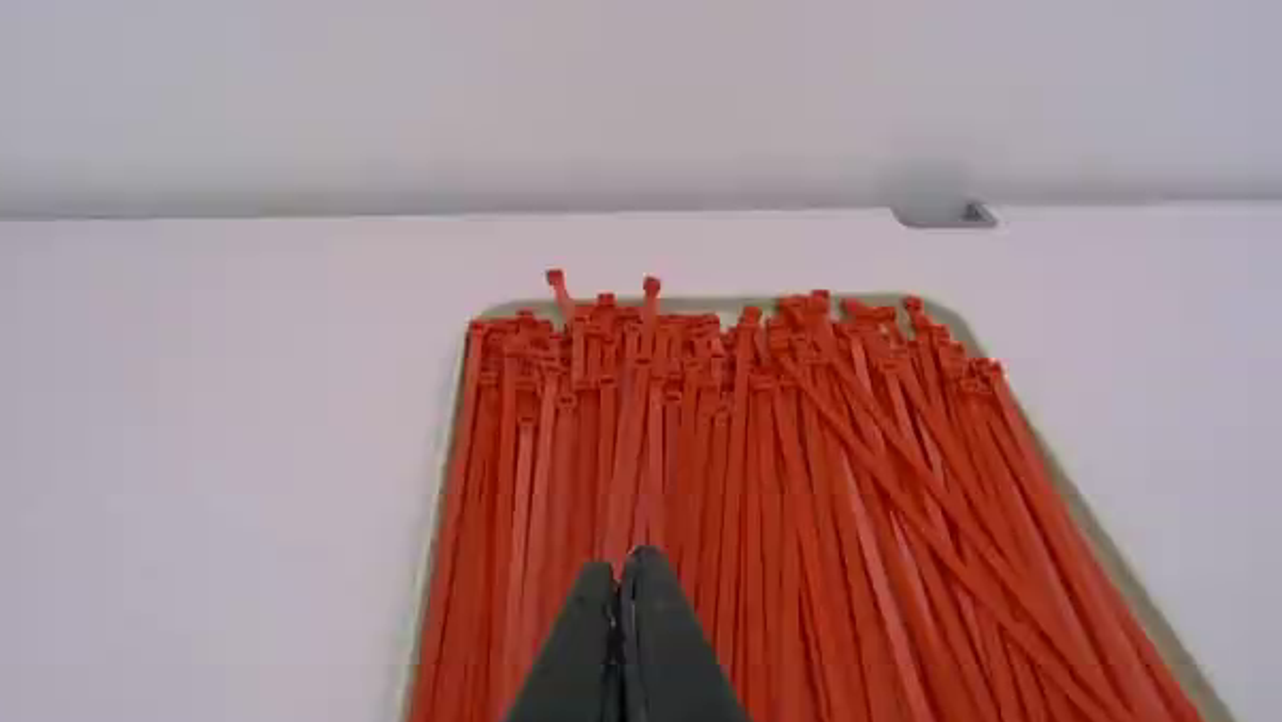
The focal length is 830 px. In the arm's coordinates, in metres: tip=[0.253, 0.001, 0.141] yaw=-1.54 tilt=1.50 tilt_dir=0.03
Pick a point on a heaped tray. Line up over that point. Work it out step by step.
Heaped tray: at (1189, 674)
Going straight down, the gripper lands: below the picture
Offset right in the picture: about 0.195 m
Offset up in the picture: about 0.113 m
Picture right, in the arm's axes = (cos(yaw), sin(yaw)) = (cos(-1.54), sin(-1.54)) = (0.031, -1.000)
Picture up, in the arm's axes = (-sin(yaw), cos(yaw)) = (1.000, 0.031)
Move = offset right * picture right + offset up * picture up = 0.195 * (0.031, -1.000) + 0.113 * (1.000, 0.031) = (0.119, -0.191) m
Target = tip + move = (0.253, 0.001) + (0.119, -0.191) = (0.372, -0.190) m
Length of the move = sqrt(0.119^2 + (-0.191)^2) = 0.225 m
Lined up to begin with (within 0.02 m)? 0.225 >= 0.02, so no
